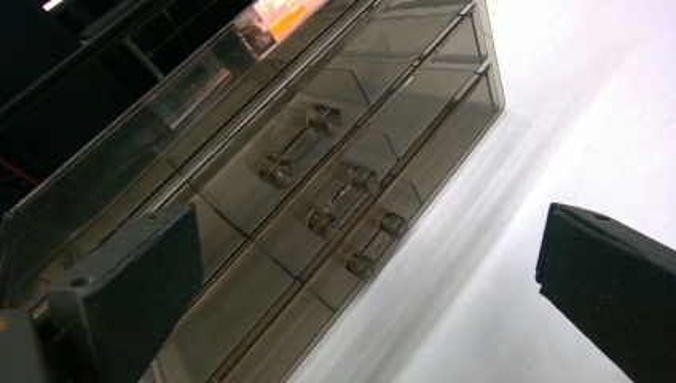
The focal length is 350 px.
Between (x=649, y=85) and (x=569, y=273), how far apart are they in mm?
157

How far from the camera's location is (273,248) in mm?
136

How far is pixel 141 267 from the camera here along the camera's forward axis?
6.4 centimetres

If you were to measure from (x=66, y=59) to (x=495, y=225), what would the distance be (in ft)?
3.625

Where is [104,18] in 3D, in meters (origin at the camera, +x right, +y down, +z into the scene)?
(-0.796, -0.592, 1.174)

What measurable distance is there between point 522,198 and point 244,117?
135 millimetres

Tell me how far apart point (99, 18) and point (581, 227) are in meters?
1.622

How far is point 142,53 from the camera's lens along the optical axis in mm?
1379

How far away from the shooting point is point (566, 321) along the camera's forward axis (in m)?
0.128

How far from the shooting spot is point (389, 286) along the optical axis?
171 mm

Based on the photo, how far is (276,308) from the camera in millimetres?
146

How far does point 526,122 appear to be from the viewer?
194 millimetres

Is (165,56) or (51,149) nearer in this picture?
(51,149)

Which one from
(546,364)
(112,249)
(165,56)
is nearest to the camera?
(112,249)

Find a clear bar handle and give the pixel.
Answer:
(298, 144)

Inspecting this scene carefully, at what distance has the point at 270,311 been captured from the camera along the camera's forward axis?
144 millimetres

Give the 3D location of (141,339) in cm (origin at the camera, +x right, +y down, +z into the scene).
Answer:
(-3.6, 2.8, 6.4)
